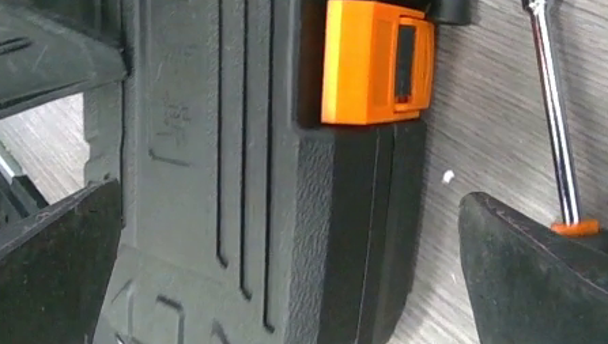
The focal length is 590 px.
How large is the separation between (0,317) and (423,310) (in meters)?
0.17

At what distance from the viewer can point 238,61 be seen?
18.7 cm

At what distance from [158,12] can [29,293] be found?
137 mm

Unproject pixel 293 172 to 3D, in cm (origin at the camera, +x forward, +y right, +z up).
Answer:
(18.0, -0.3, 0.0)

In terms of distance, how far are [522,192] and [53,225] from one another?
0.492 ft

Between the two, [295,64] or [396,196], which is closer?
[295,64]

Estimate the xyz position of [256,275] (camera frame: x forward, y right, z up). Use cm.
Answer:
(19.5, -1.6, -3.3)

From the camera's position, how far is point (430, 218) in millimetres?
225

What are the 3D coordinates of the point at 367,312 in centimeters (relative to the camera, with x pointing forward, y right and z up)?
(20.3, 2.1, -4.7)

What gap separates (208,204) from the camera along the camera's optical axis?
0.673 ft

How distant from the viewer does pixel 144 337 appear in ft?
0.79

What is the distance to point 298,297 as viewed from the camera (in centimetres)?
18.7

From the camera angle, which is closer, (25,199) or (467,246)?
(467,246)

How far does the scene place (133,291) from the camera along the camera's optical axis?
24.3cm

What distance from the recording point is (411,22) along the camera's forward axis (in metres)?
0.19

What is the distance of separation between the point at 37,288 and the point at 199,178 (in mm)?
104

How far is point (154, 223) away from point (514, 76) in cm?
14.3

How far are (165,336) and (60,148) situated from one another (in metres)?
0.23

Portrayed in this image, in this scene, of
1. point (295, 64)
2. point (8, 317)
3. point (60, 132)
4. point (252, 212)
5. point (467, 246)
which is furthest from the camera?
point (60, 132)

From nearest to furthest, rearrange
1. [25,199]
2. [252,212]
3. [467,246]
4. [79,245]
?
1. [79,245]
2. [467,246]
3. [252,212]
4. [25,199]

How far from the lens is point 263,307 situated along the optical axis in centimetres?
19.3

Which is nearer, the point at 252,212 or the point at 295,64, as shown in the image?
the point at 295,64

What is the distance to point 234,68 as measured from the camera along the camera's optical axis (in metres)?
0.19
